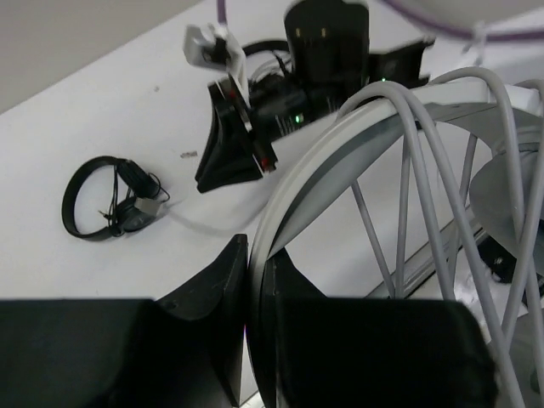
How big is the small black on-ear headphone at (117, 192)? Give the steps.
Actual size ≈ 14.2 cm
Opposite edges: (86, 239), (136, 164)
Size in pixels = √((136 - 86)² + (239 - 164)²) = 90 px
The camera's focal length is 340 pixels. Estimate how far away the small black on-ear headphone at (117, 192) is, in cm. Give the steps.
Depth = focal length · actual size / size in pixels = 340 · 14.2 / 90 = 53.6 cm
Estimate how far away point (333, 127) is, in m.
0.12
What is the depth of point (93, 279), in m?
0.54
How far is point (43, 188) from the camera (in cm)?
59.3
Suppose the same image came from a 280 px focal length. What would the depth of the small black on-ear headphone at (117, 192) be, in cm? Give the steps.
Depth = focal length · actual size / size in pixels = 280 · 14.2 / 90 = 44.2 cm
